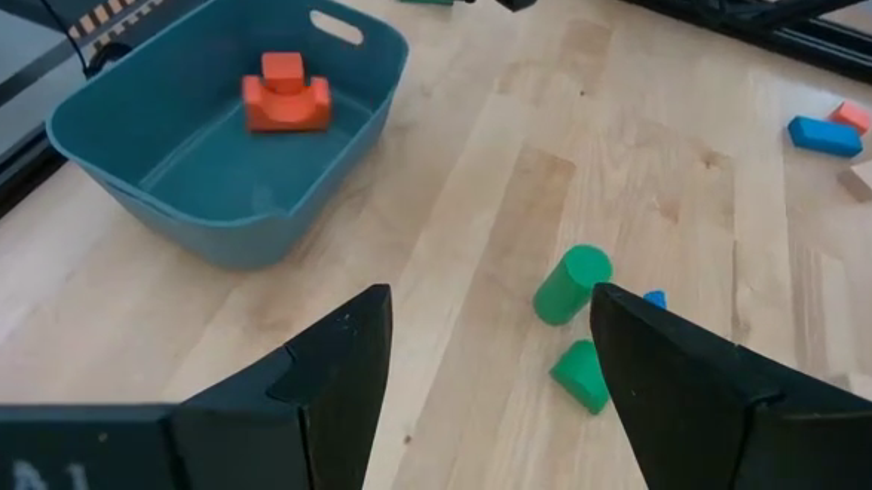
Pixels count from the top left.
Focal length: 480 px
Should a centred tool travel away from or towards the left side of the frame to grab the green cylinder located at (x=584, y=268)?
away from

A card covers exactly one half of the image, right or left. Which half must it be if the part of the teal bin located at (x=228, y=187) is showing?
right

